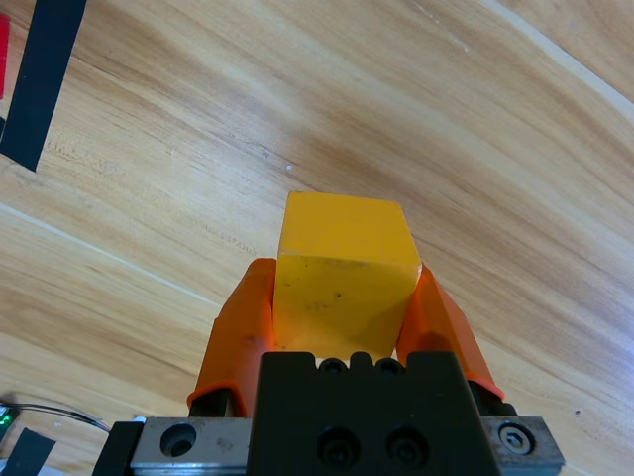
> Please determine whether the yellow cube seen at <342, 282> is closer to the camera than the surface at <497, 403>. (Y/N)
N
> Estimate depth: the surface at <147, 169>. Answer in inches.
approx. 8.3 in
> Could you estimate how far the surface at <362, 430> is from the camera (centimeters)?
approx. 6.7 cm
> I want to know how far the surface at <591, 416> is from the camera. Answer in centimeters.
approx. 29.5 cm
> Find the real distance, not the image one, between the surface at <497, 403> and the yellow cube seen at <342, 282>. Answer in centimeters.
approx. 5.3 cm
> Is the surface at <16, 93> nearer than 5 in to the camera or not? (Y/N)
N
